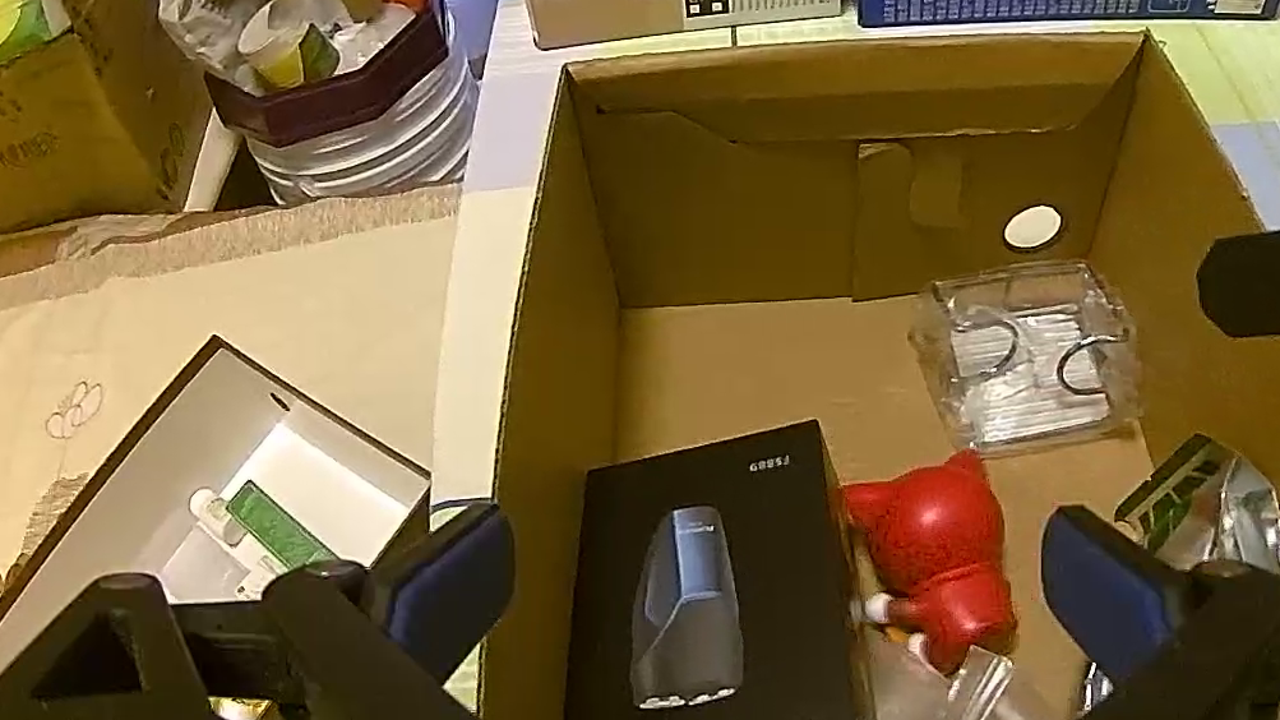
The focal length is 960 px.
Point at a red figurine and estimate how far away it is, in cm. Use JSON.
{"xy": [929, 564], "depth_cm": 29.1}
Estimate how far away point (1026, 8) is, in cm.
53.3
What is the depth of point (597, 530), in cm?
28.1
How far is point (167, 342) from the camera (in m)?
0.750
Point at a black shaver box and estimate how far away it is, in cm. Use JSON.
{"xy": [712, 603], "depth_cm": 24.9}
